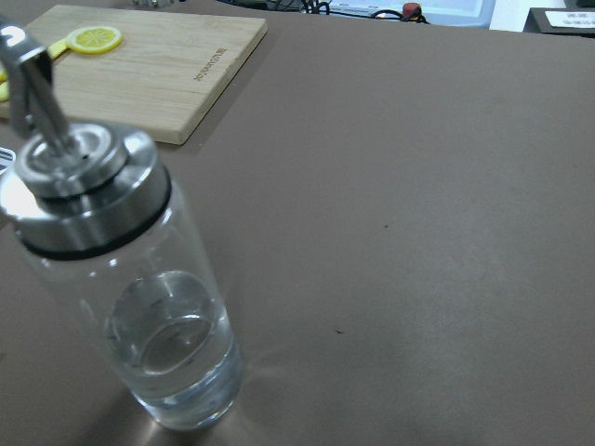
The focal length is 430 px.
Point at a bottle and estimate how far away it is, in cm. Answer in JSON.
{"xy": [99, 214], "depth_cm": 13.3}
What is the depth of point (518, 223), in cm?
32.3
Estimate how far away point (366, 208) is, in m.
0.343
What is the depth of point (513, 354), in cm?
25.8
